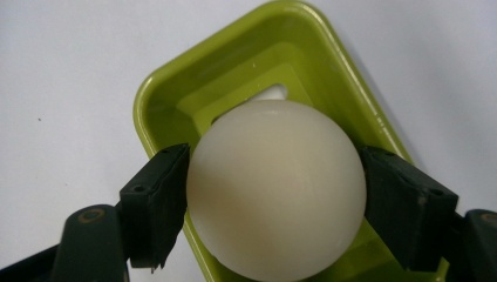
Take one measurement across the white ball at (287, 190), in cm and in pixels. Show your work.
Actual size ≈ 5.4 cm
Endpoints: (188, 190), (365, 190)
Apparent size = 365 - 188 = 177 px
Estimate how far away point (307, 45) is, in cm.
11.0
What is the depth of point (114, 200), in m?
0.15
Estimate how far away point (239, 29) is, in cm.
10.4
